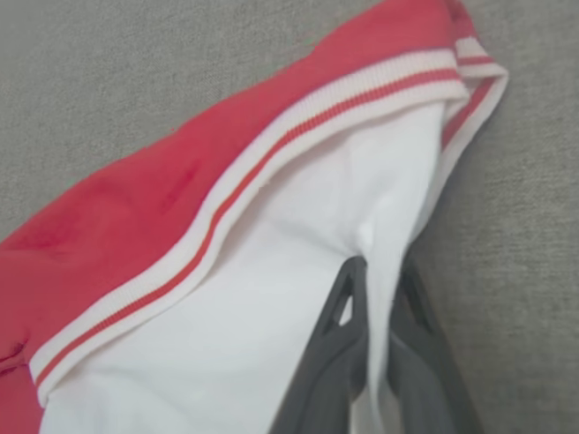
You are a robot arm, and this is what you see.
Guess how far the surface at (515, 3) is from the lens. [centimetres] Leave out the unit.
10.8
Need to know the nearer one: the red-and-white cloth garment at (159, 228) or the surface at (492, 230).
surface at (492, 230)
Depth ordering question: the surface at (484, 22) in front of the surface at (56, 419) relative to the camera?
Yes
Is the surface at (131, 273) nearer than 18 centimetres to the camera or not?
Yes
